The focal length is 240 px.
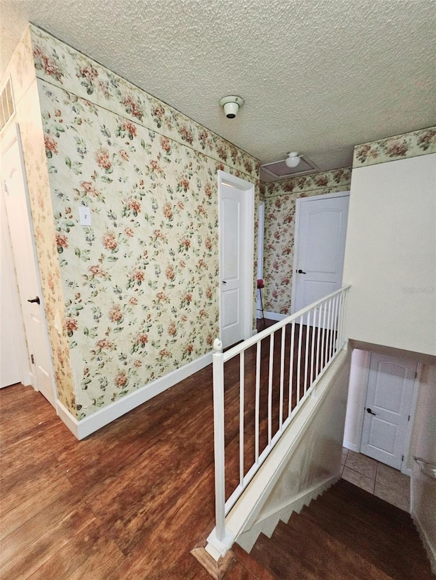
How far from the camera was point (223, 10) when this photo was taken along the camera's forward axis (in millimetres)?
1139

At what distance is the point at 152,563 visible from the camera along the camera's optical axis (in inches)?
37.6

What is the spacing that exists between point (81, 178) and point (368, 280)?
2.80 metres

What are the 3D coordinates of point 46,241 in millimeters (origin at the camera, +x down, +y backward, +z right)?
(-295, -1473, -1044)

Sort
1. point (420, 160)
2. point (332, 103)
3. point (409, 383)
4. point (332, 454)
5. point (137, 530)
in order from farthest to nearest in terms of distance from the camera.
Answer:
point (409, 383) → point (332, 454) → point (420, 160) → point (332, 103) → point (137, 530)

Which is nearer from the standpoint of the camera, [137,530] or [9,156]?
[137,530]

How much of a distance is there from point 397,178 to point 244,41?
6.58ft

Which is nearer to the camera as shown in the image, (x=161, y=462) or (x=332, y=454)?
(x=161, y=462)

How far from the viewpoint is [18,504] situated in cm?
118

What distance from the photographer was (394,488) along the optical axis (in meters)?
3.40

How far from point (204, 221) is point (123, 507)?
83.2 inches

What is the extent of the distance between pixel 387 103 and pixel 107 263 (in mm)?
2415

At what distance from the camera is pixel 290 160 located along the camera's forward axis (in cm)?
285

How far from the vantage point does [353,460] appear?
387 cm

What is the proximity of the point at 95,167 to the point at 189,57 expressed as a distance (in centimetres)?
85

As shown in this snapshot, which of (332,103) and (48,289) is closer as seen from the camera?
(48,289)

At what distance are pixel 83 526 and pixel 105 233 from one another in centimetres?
153

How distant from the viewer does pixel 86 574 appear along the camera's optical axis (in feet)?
3.03

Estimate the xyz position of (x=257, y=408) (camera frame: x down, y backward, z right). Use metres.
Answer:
(0.60, -1.21, 0.20)

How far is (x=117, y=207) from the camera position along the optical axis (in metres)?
1.64

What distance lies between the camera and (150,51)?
137 centimetres

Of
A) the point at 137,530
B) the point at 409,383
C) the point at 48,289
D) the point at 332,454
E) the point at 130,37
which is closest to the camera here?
the point at 137,530

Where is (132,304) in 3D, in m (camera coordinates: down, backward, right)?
(0.11, -1.79, -0.63)
